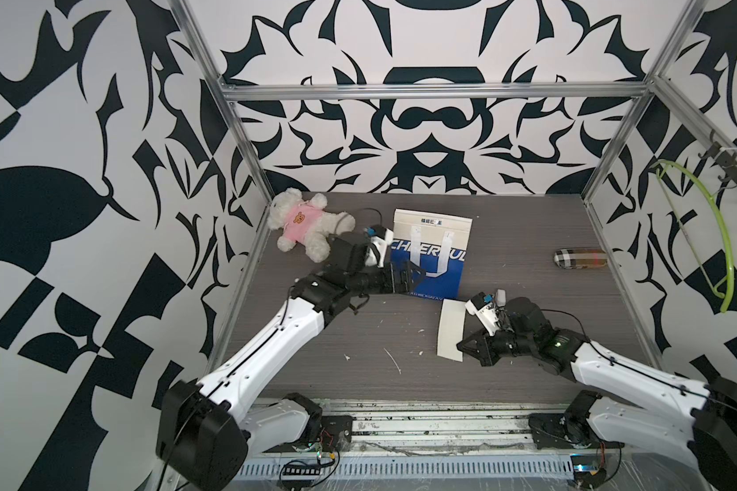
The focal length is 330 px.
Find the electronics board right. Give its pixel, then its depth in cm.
(584, 466), 71.5 cm
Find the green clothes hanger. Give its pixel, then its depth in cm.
(716, 289), 71.1 cm
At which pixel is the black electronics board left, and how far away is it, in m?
(292, 470), 0.736 m
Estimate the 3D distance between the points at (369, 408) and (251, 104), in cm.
90.4
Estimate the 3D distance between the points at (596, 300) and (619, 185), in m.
0.384
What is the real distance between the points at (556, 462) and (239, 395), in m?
0.672
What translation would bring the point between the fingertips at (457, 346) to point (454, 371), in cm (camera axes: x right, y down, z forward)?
-0.1, 8.2, 5.6
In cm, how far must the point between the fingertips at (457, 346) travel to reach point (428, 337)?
13.3
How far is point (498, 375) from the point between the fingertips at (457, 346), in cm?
14.8
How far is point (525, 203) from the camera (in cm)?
125.3
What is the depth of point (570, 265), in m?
1.015
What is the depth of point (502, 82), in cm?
94.5
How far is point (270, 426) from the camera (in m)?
0.533
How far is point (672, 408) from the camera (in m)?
0.457
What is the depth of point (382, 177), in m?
1.206
